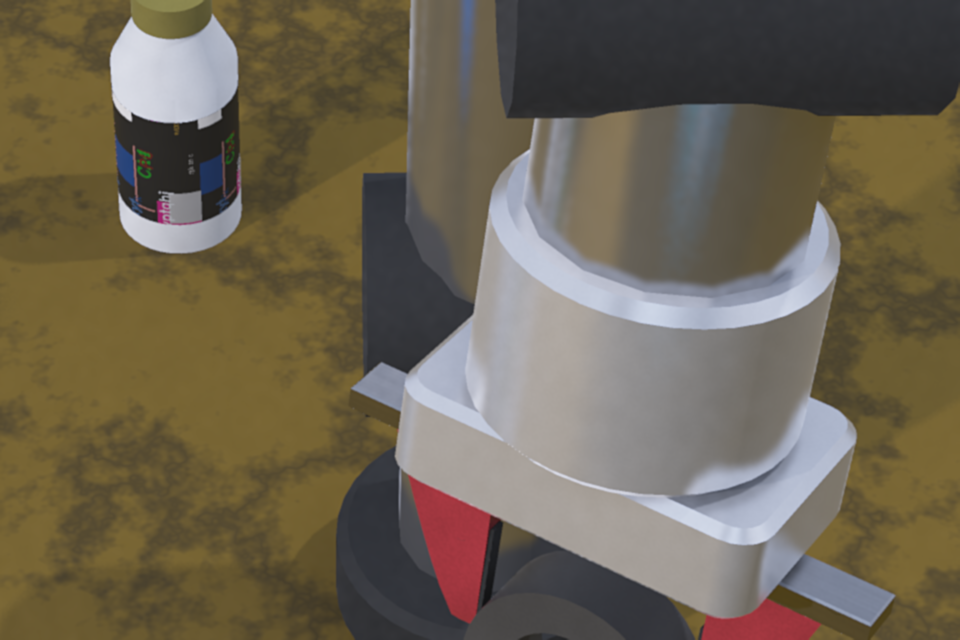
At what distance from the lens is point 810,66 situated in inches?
24.62

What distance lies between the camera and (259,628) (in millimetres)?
1162

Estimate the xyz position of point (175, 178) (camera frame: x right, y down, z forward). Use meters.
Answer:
(-0.116, -0.054, 1.266)

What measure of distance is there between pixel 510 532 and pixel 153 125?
23.8 centimetres

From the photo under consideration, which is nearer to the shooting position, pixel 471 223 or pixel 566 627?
pixel 566 627

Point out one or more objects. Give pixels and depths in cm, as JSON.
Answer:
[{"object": "bottle", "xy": [176, 126], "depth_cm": 124.7}]

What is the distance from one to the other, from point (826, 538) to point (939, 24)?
59.7 centimetres

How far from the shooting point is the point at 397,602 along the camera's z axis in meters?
1.126

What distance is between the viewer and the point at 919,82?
24.84 inches

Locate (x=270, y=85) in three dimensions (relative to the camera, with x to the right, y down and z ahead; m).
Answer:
(-0.086, -0.096, 1.365)

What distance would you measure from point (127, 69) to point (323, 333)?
0.407ft

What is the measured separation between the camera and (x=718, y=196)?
650 mm

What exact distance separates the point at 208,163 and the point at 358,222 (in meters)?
0.073

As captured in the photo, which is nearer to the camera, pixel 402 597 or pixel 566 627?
pixel 566 627

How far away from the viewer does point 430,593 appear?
3.707ft

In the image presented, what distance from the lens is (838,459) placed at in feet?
2.328

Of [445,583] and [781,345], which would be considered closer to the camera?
[781,345]

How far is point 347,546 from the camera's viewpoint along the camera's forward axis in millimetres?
1145
